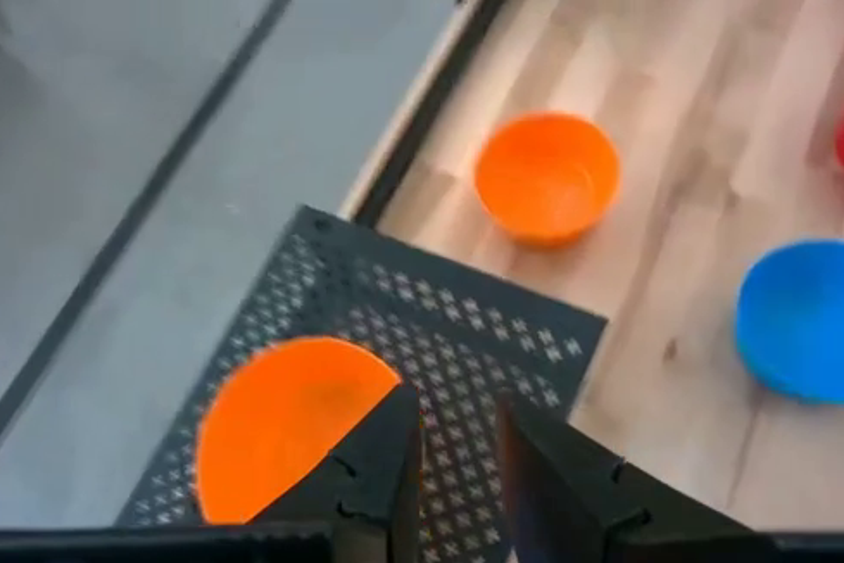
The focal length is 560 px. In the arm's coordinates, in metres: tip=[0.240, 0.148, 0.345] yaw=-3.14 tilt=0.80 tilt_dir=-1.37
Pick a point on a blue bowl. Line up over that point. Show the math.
Blue bowl: at (832, 311)
Going straight down, the gripper lands at: (519, 532)
Gap right in the picture ≈ 0.247 m
Gap up in the picture ≈ 0.152 m
Picture right, in the arm's axes = (cos(yaw), sin(yaw)) = (cos(-3.14), sin(-3.14)) = (-1.000, -0.002)
Picture up, in the arm's axes = (-sin(yaw), cos(yaw)) = (0.002, -1.000)
Move = gap right × picture right + gap up × picture up = 0.247 × (-1.000, -0.002) + 0.152 × (0.002, -1.000) = (-0.247, -0.152) m
New position = tip + move = (0.240, 0.148) + (-0.247, -0.152) = (-0.007, -0.004) m
Length of the move = √((-0.247)² + (-0.152)²) = 0.290 m
Lined up before moving (within 0.02 m)? 0.290 ≥ 0.02, so no
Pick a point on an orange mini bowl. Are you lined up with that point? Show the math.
Orange mini bowl: at (549, 161)
Going straight down, the gripper lands at: (519, 532)
Gap right in the picture ≈ 0.053 m
Gap up in the picture ≈ 0.309 m
Picture right, in the arm's axes = (cos(yaw), sin(yaw)) = (cos(-3.14), sin(-3.14)) = (-1.000, -0.002)
Picture up, in the arm's axes = (-sin(yaw), cos(yaw)) = (0.002, -1.000)
Move = gap right × picture right + gap up × picture up = 0.053 × (-1.000, -0.002) + 0.309 × (0.002, -1.000) = (-0.052, -0.309) m
New position = tip + move = (0.240, 0.148) + (-0.052, -0.309) = (0.188, -0.161) m
Length of the move = √((-0.052)² + (-0.309)²) = 0.313 m
Lined up (within 0.02 m)? 0.313 ≥ 0.02, so no
